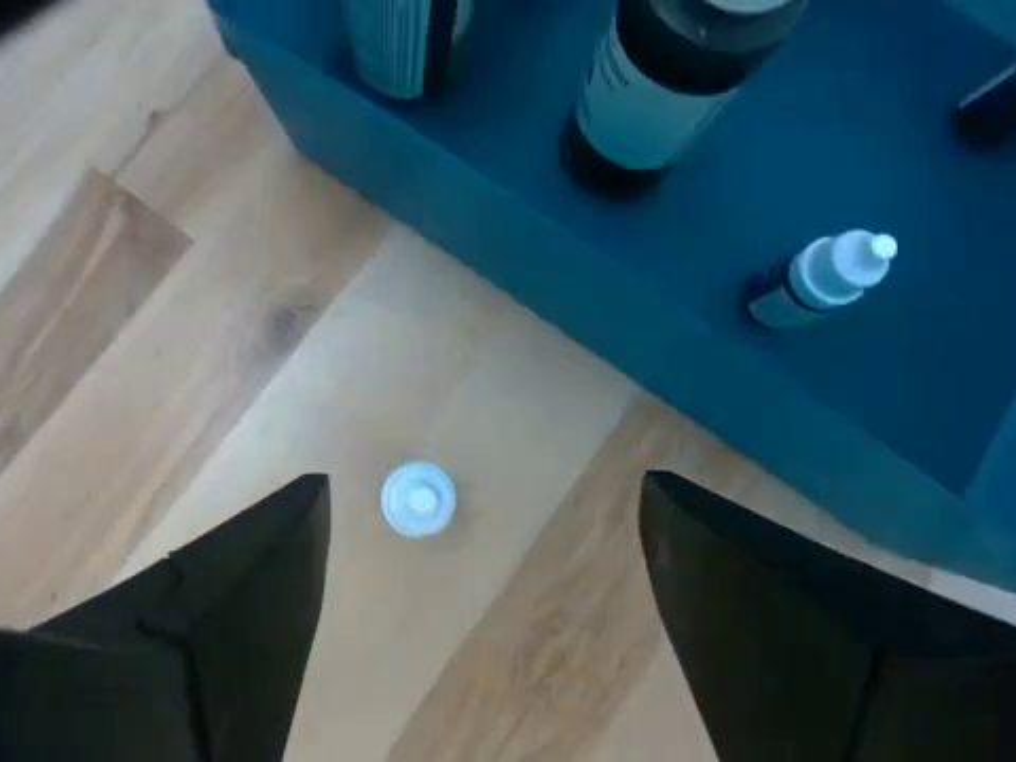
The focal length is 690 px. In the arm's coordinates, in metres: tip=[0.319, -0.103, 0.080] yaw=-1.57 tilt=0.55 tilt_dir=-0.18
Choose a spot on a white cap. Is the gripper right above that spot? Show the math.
White cap: at (415, 490)
Where the gripper would land: (449, 511)
Error right in the picture ≈ -0.007 m
Error up in the picture ≈ 0.005 m
Picture right, in the arm's axes = (cos(yaw), sin(yaw)) = (cos(-1.57), sin(-1.57)) = (0.001, -1.000)
Picture up, in the arm's axes = (-sin(yaw), cos(yaw)) = (1.000, 0.001)
Move = error right · picture right + error up · picture up = -0.007 · (0.001, -1.000) + 0.005 · (1.000, 0.001) = (0.005, 0.007) m
New position = tip + move = (0.319, -0.103) + (0.005, 0.007) = (0.324, -0.096) m
Length of the move = √(0.005² + 0.007²) = 0.009 m
Lined up (within 0.02 m)? 0.009 < 0.02, so yes
